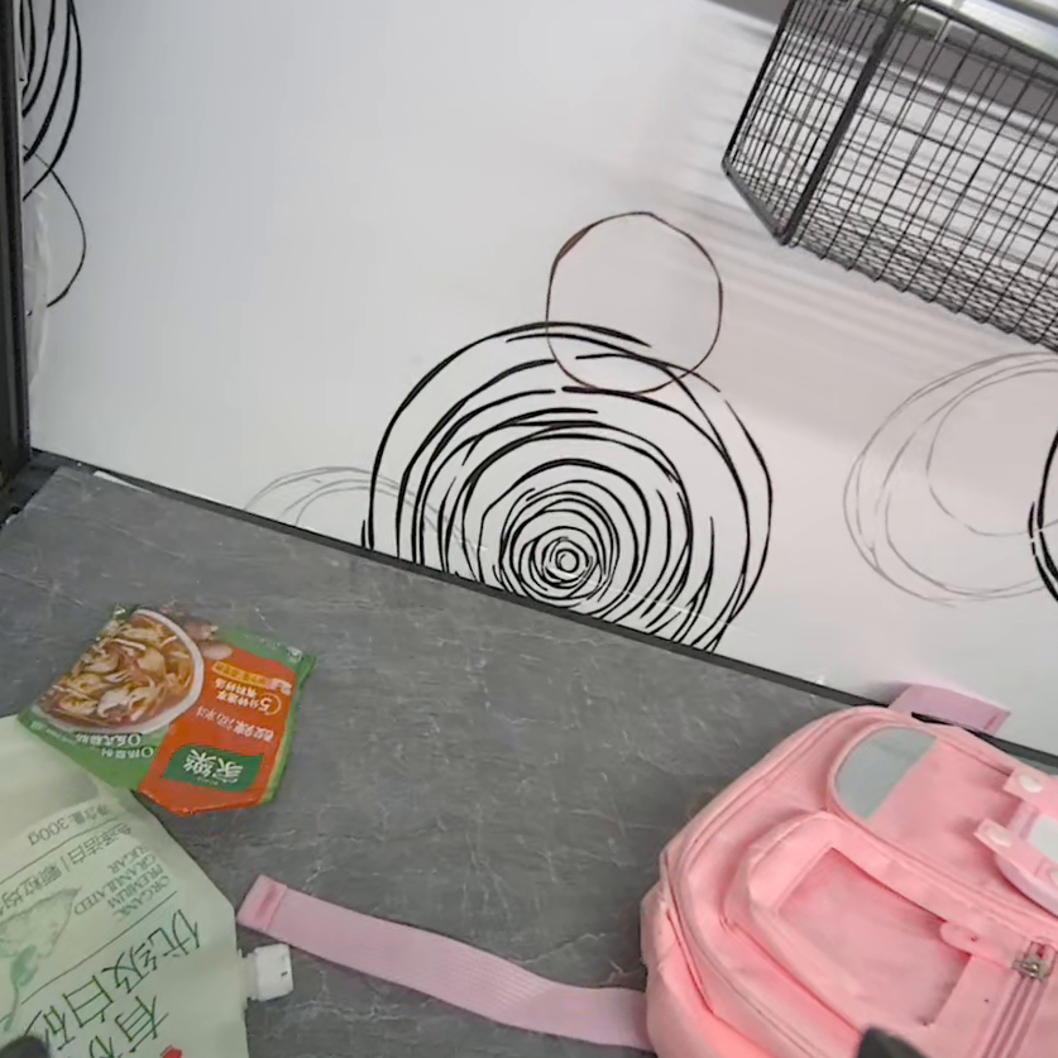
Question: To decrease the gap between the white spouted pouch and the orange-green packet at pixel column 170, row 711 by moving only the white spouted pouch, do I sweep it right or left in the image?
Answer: right

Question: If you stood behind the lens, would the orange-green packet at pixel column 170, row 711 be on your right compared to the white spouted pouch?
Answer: yes

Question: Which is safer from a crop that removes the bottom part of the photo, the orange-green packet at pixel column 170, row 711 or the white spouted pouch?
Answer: the orange-green packet

